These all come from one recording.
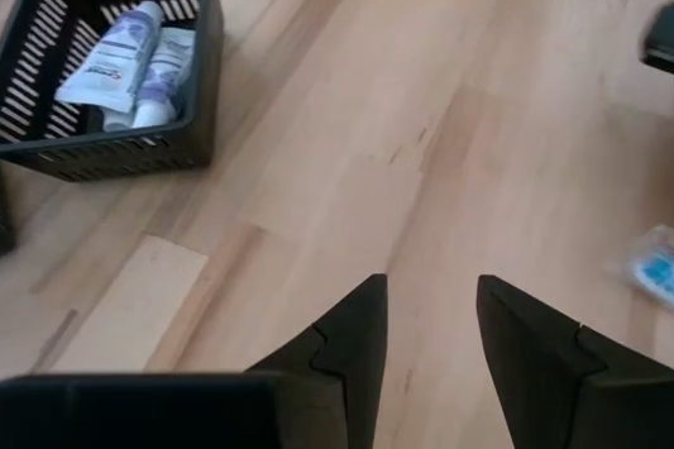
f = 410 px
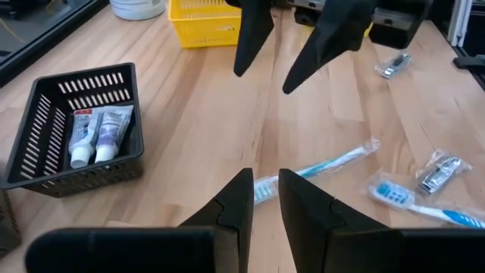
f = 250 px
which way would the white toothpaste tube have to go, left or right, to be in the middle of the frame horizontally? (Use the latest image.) Right
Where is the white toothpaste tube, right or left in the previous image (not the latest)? Left
